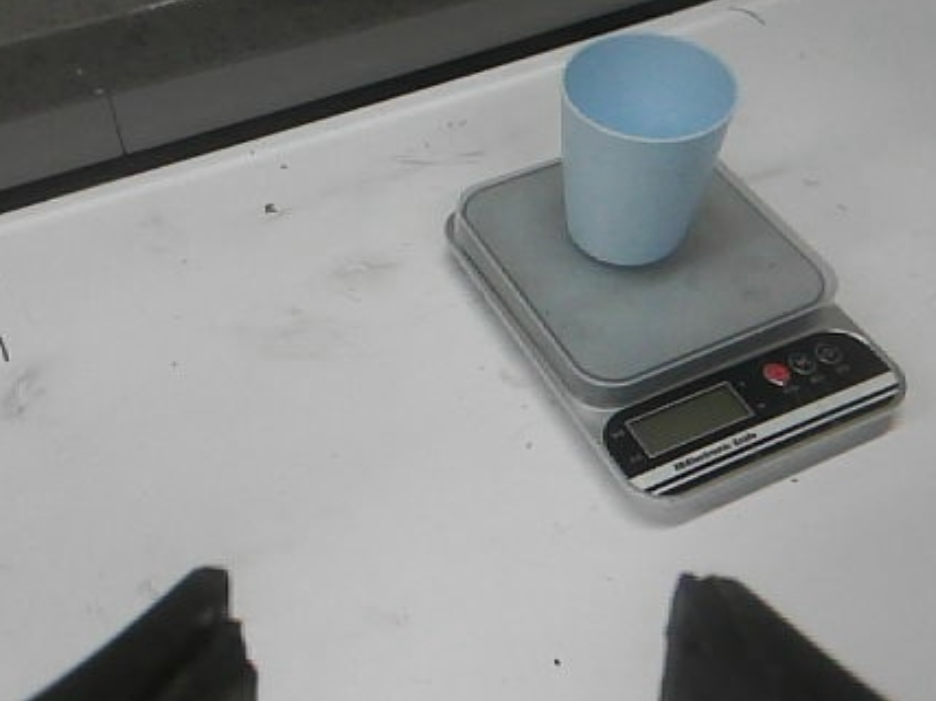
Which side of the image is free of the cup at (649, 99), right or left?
Left.

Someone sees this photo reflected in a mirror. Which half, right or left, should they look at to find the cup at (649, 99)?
Left.

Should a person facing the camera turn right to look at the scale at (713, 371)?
No.

